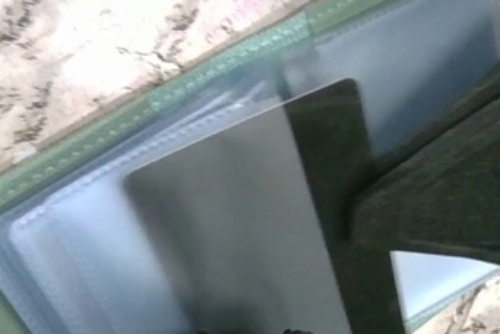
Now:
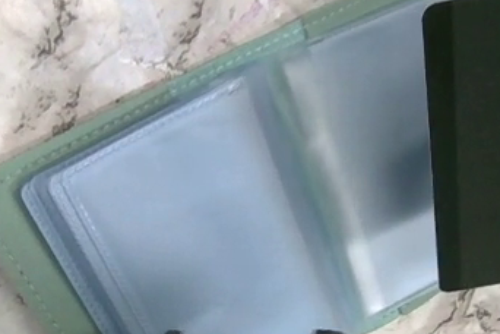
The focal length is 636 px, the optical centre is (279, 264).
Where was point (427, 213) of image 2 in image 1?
hidden
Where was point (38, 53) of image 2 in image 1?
out of view
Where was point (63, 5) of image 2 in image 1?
out of view
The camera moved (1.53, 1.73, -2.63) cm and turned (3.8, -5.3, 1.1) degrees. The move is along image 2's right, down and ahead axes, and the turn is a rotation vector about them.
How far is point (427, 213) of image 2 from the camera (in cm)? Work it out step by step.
Match in image 1: hidden, so can't triangulate
Estimated depth ≈ 21.1 cm
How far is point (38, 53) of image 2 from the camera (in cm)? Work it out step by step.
Match in image 1: out of view, so can't triangulate
Estimated depth ≈ 15.1 cm
